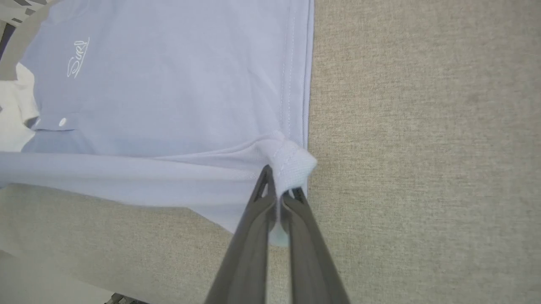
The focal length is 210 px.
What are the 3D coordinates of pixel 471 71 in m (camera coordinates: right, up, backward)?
(0.130, 0.051, -0.130)

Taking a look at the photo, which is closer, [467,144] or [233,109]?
[467,144]

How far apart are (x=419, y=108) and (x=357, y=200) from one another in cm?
7.4

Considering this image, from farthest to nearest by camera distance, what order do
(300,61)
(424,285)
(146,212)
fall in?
(146,212) → (300,61) → (424,285)

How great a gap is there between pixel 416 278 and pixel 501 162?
88 millimetres

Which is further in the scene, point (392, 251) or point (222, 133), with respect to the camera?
point (222, 133)

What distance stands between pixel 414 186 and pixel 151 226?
0.216m

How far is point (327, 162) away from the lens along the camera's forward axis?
0.149 meters

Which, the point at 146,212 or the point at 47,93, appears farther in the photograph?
the point at 47,93

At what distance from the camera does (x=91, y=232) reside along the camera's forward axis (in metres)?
0.216

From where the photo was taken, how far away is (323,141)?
15.1cm

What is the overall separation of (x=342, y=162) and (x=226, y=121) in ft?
0.325

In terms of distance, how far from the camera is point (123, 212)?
20.2 cm

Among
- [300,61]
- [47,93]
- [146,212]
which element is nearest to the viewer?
[300,61]

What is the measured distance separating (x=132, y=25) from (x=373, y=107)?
27.8 cm

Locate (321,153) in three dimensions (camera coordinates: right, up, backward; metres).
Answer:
(0.037, -0.002, -0.151)

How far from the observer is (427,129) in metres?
0.134

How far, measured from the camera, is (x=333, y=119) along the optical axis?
0.496ft

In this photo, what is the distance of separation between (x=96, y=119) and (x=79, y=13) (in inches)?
7.50

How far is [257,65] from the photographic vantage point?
178 mm

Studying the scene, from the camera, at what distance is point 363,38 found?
0.503ft

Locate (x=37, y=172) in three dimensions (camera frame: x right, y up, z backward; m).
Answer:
(-0.263, -0.025, -0.223)

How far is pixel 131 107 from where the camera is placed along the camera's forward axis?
216 millimetres
